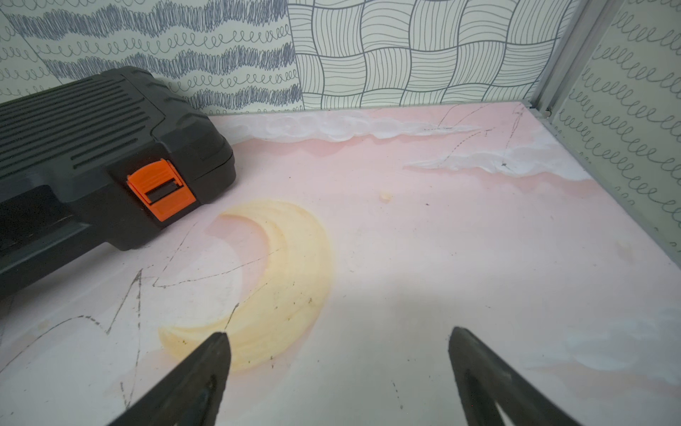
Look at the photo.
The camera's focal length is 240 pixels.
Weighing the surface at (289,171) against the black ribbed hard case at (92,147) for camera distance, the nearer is the black ribbed hard case at (92,147).
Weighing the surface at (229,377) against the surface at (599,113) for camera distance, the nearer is the surface at (229,377).
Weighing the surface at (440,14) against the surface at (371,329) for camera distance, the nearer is the surface at (371,329).
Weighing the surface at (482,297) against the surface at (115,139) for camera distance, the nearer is the surface at (482,297).
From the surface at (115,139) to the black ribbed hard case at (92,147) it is 0.017 metres.
